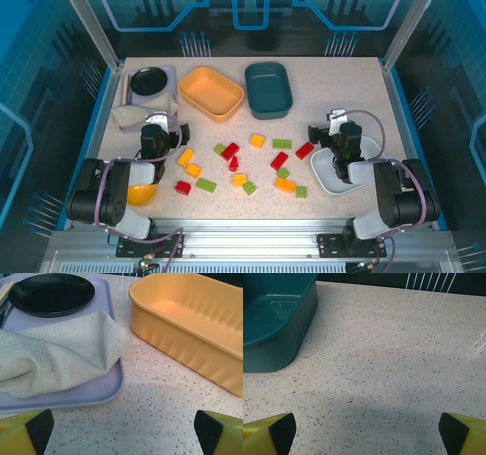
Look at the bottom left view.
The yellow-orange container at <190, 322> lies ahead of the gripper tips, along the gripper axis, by 206 millimeters.
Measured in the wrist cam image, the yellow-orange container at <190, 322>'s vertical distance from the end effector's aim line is 19 millimeters up.
